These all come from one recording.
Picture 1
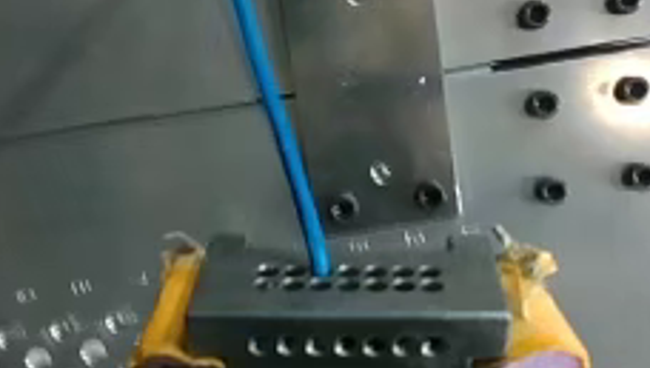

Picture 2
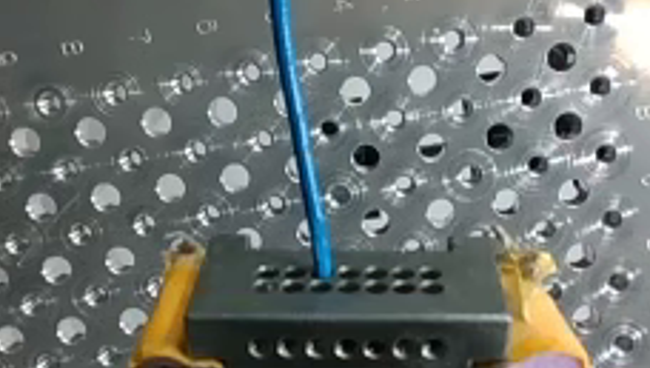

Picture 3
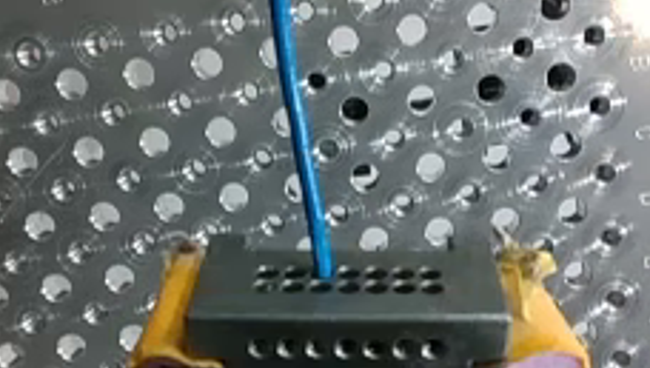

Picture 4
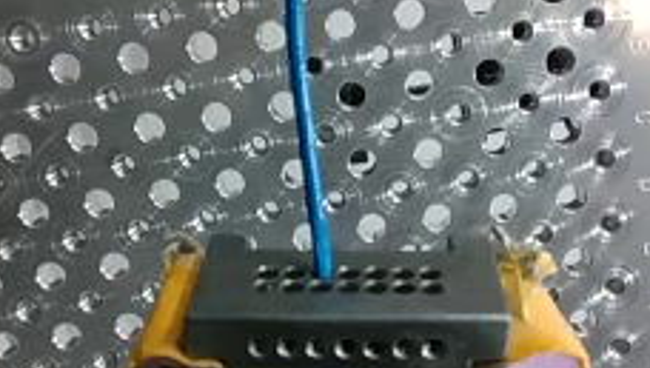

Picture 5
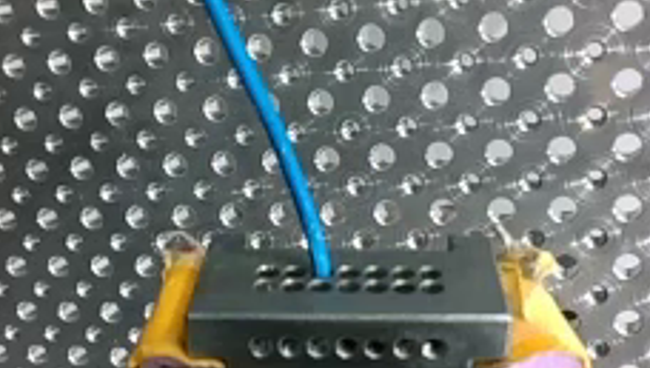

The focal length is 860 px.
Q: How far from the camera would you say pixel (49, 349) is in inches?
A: Around 14.5 inches.
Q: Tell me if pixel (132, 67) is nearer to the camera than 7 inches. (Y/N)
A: N.
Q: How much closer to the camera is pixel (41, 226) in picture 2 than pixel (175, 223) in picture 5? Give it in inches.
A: 1.9 inches.
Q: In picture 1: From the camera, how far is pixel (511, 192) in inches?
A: Around 12.5 inches.
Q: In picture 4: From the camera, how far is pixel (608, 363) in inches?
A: Around 11.2 inches.
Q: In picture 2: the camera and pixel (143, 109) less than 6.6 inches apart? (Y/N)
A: N.
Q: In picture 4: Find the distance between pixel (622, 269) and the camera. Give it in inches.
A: Around 10.9 inches.
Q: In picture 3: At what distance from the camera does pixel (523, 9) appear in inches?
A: Around 10.4 inches.
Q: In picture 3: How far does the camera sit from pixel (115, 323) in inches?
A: Around 11.4 inches.
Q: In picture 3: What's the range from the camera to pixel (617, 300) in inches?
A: Around 11.1 inches.
